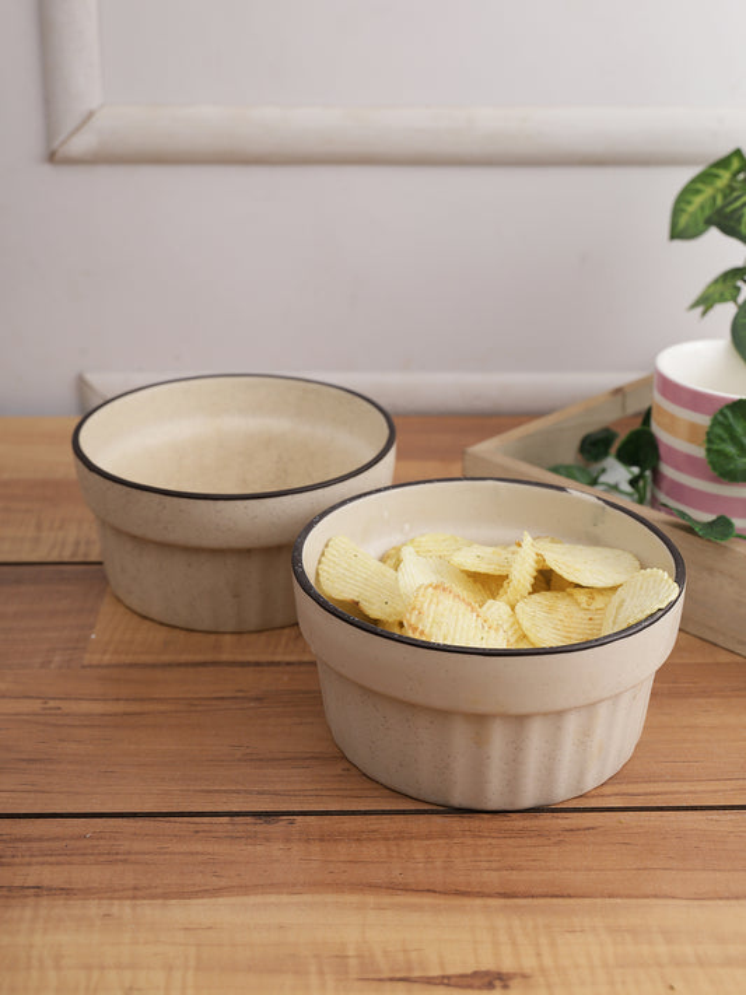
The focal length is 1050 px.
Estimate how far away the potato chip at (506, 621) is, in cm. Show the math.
Opposite edges: (489, 599), (522, 648)
Physical size: about 2.9 cm
Size in the image = sqrt((522 - 489)^2 + (648 - 599)^2) = 59 px
Distance = focal length * physical size / size in the image = 1050 * 2.9 / 59 = 51.6 cm
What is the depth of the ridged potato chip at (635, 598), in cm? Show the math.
Opposite edges: (601, 632), (679, 588)
Physical size: about 4.2 cm
Size in the image = sqrt((679 - 601)^2 + (632 - 588)^2) = 90 px
Distance = focal length * physical size / size in the image = 1050 * 4.2 / 90 = 49.0 cm
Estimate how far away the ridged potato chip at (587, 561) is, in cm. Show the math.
Opposite edges: (536, 553), (640, 569)
Physical size: about 5.4 cm
Size in the image = sqrt((640 - 536)^2 + (569 - 553)^2) = 105 px
Distance = focal length * physical size / size in the image = 1050 * 5.4 / 105 = 54.0 cm
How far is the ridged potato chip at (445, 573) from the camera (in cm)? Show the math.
Opposite edges: (399, 588), (485, 593)
Physical size: about 4.5 cm
Size in the image = sqrt((485 - 399)^2 + (593 - 588)^2) = 86 px
Distance = focal length * physical size / size in the image = 1050 * 4.5 / 86 = 54.9 cm
